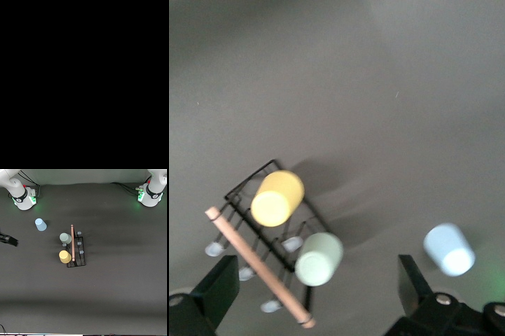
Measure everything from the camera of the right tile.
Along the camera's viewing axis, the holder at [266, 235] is 58.5 centimeters out.
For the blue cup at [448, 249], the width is 7.8 centimeters.
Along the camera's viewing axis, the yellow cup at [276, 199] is 39.5 centimeters out.
